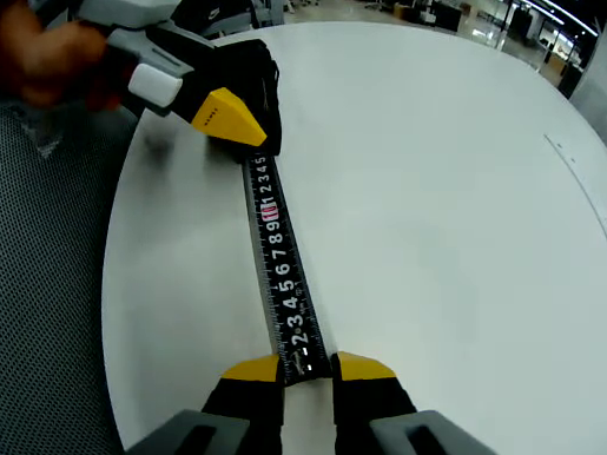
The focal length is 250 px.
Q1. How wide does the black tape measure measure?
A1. roughly 2.4 centimetres

